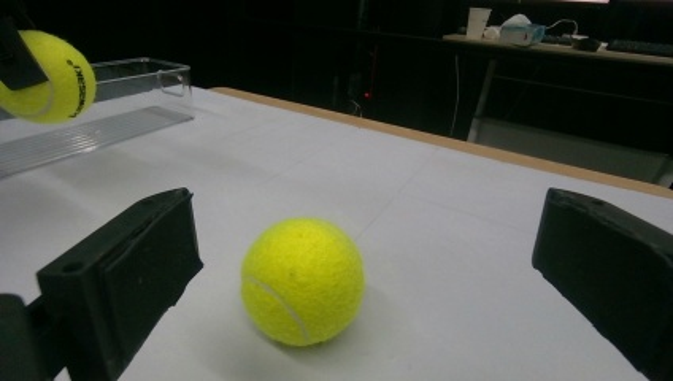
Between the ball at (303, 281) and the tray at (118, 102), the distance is 0.36 metres.
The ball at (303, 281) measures 0.06 metres across.
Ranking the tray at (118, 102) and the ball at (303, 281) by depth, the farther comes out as the tray.
